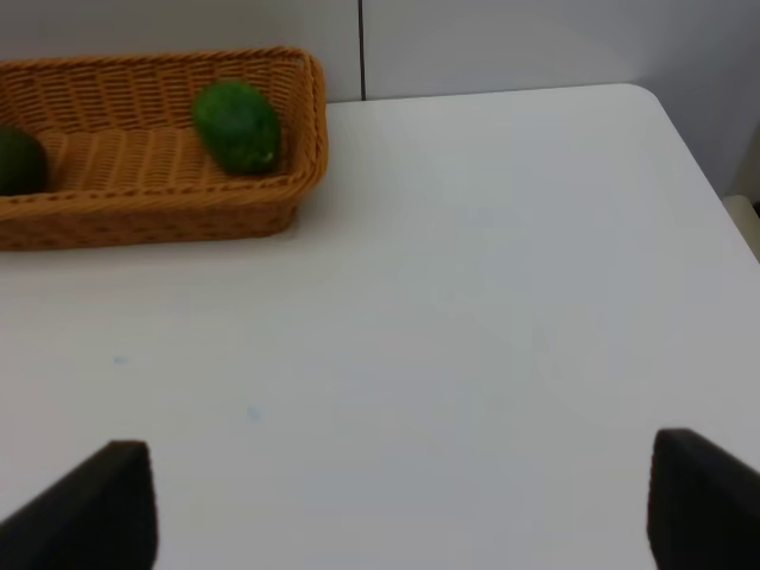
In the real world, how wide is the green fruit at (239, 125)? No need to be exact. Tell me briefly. roughly 7cm
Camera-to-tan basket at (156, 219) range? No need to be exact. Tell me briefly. Depth: 51cm.
